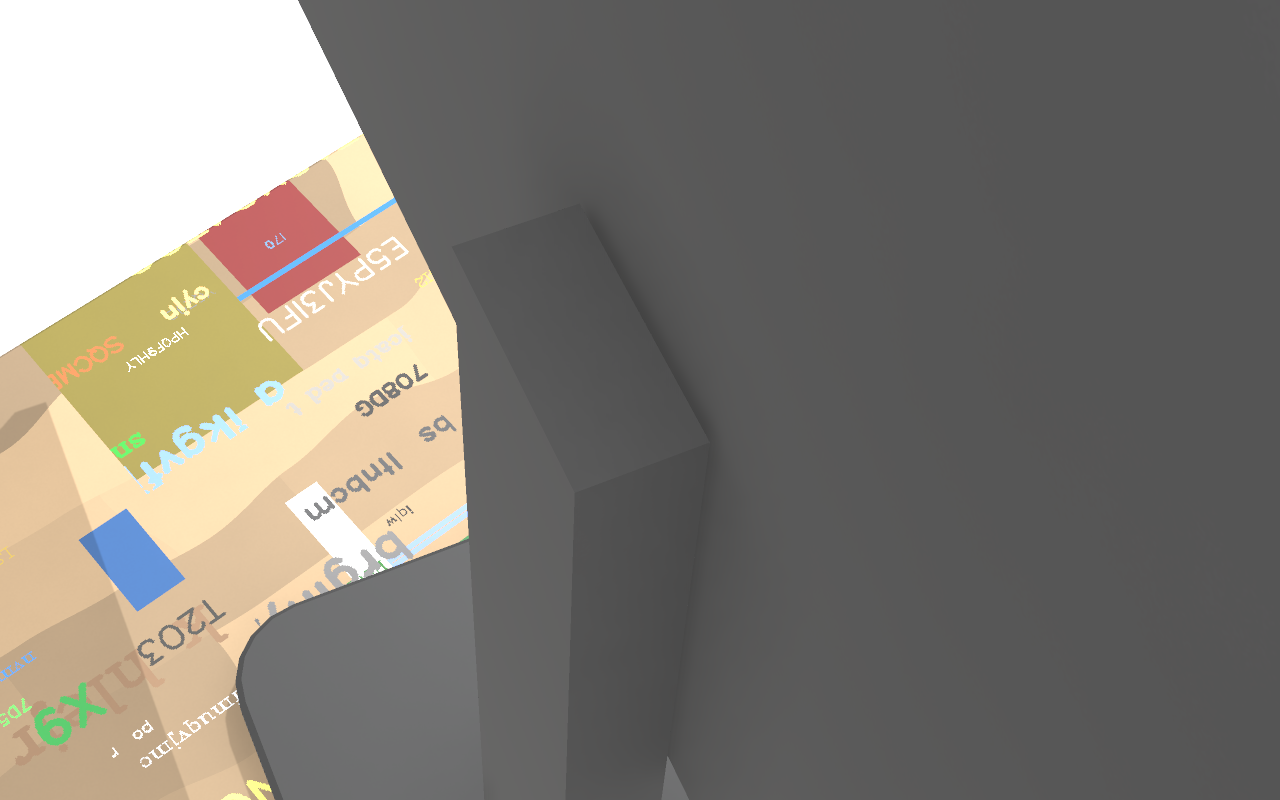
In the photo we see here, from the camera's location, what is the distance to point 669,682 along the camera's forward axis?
0.44 m

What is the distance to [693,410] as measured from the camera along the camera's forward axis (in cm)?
36.3

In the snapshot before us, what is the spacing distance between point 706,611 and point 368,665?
245 millimetres

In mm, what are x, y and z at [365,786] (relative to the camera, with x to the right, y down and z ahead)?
(-79, 112, 604)

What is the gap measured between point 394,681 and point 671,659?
21.3 centimetres

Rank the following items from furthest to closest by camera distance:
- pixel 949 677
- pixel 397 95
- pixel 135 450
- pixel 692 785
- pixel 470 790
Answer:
pixel 135 450, pixel 470 790, pixel 397 95, pixel 692 785, pixel 949 677

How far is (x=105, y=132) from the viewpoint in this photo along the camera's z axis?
6.268ft

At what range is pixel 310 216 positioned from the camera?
72.4 cm

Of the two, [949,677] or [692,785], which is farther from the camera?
[692,785]

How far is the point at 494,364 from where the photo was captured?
374 mm

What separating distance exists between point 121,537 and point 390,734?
11.3 cm

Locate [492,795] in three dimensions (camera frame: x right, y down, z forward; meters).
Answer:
(-0.041, 0.110, 0.581)

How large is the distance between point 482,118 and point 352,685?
0.788ft

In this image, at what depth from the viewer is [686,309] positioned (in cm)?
34.6

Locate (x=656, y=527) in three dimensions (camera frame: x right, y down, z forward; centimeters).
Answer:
(0.3, 2.3, 37.3)

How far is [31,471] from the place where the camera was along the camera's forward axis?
666mm

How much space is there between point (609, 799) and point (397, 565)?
184 mm

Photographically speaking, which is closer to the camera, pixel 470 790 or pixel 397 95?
pixel 397 95

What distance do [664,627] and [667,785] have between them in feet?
0.68

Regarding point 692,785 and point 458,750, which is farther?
point 458,750

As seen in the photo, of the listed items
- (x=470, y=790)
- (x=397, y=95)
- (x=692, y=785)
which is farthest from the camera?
(x=470, y=790)

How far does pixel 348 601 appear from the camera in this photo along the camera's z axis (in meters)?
0.64

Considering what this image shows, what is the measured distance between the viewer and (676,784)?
0.61 metres
